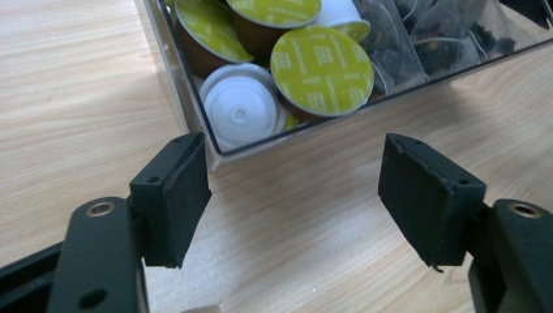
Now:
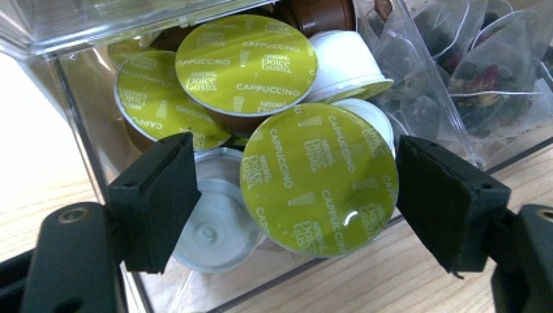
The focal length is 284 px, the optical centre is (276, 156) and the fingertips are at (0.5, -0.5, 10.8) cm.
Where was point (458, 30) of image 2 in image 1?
[414, 4]
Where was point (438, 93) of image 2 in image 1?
[402, 39]
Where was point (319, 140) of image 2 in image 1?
[324, 47]
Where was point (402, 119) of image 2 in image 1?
[375, 61]
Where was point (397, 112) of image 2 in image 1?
[371, 57]
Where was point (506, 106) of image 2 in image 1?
[445, 53]
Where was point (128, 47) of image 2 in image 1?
out of view
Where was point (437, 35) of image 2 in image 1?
[400, 7]
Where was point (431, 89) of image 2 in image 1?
[396, 41]
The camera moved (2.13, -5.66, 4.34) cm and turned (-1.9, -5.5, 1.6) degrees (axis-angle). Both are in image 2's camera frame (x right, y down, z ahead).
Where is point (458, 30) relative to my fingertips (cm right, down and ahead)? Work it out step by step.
In image 1: (414, 4)
Lens distortion: small
With the camera's turn undone = (414, 4) rotated by (1.9, 5.5, -1.6) degrees = (448, -22)
Disparity in y = -22 - 30 = -52 px
Pixels from centre = -22 - 156 = -178 px
Depth = (focal length * move down - pixels from centre * move ahead) / disparity = (284 * (-5.66) - (-178) * 4.34) / (-52) = (-1607.44 - (-772.52)) / (-52) = -834.92 / (-52) = 16.1 cm
Right of the camera = (x - centre x) * depth / focal length = (458 - 276) * 16.1 / 284 = 10.3 cm
Down from the camera = (y - centre y) * depth / focal length = (30 - 156) * 16.1 / 284 = -7.1 cm
Offset = (right, down, depth) - fingertips = (10.3, -7.1, 16.1) - (0.5, -0.5, 10.8) = (9.8, -6.6, 5.3) cm
Would the fingertips close on that exact spot? no
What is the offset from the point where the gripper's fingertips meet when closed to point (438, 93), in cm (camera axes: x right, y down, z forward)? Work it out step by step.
In image 1: (402, 39)
Lens distortion: small
With the camera's turn undone = (402, 39) rotated by (1.9, 5.5, -1.6) degrees = (435, 18)
Disparity in y = 18 - 93 = -75 px
Pixels from centre = 18 - 156 = -138 px
Depth = (focal length * move down - pixels from centre * move ahead) / disparity = (284 * (-5.66) - (-138) * 4.34) / (-75) = (-1607.44 - (-598.92)) / (-75) = -1008.52 / (-75) = 13.4 cm
Right of the camera = (x - centre x) * depth / focal length = (438 - 276) * 13.4 / 284 = 7.6 cm
Down from the camera = (y - centre y) * depth / focal length = (93 - 156) * 13.4 / 284 = -3.0 cm
Offset = (right, down, depth) - fingertips = (7.6, -3.0, 13.4) - (0.5, -0.5, 10.8) = (7.1, -2.5, 2.6) cm
Would the fingertips close on that exact spot? no
